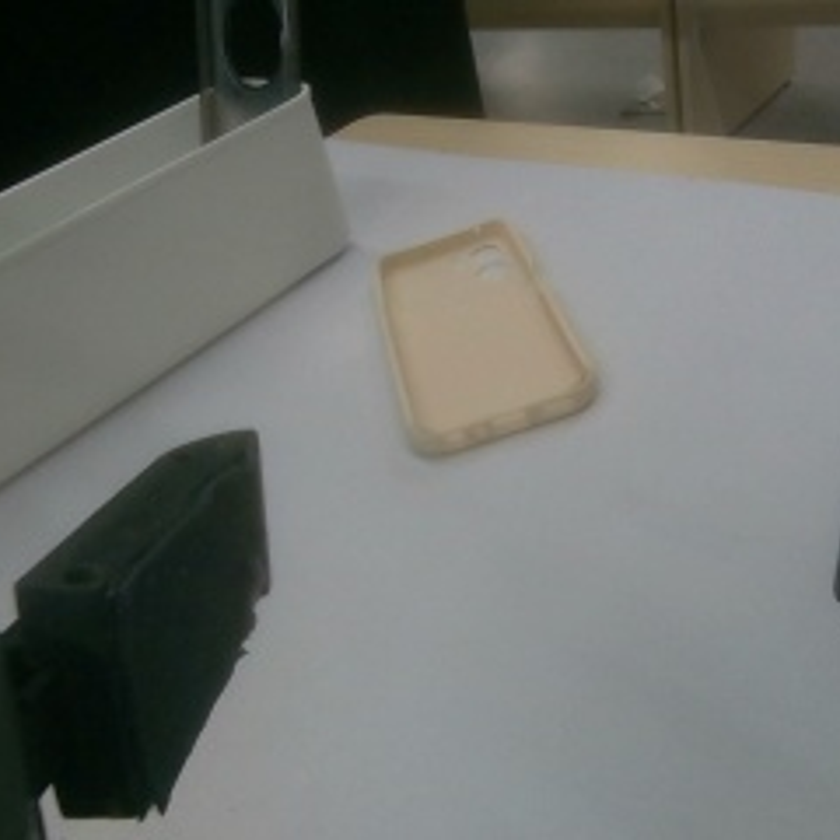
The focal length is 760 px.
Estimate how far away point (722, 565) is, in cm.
24.2
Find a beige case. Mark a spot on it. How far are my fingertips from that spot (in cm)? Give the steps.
Where the fingertips would meet: at (542, 464), depth ≈ 11.2 cm
Beige case: at (491, 365), depth ≈ 34.7 cm
Ahead = object depth - fingertip depth = 34.7 - 11.2 = 23.5 cm
Right of the fingertips ≈ -0.4 cm
Down from the fingertips ≈ -3.1 cm
Straight-line distance = √(ahead² + right² + down²) = √(23.5² + (-0.4)² + (-3.1)²) = 23.7 cm
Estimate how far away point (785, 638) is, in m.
0.22
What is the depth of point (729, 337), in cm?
32.3
